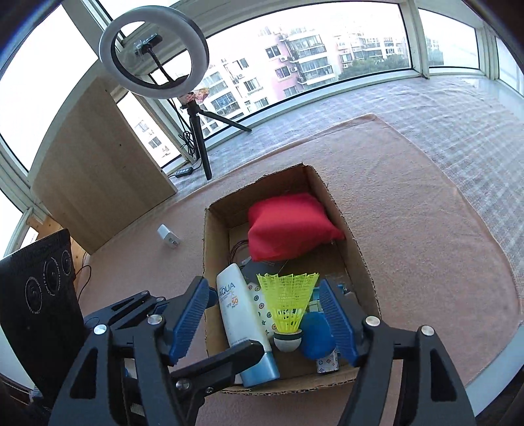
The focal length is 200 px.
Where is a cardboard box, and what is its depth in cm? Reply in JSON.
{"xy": [226, 226], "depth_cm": 33.2}
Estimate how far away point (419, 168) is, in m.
0.251
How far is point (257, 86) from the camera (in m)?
0.482
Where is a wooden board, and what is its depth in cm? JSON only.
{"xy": [95, 178], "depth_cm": 42.7}
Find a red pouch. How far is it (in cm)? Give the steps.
Position in the image: (290, 225)
Edge pixels: (248, 239), (325, 213)
Size in pixels = √((325 − 248)² + (239 − 213)²) = 81 px
Physical size ≈ 9.3 cm
Depth = focal length × physical size ÷ size in pixels = 200 × 9.3 ÷ 81 = 23.0 cm
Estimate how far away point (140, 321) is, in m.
0.125
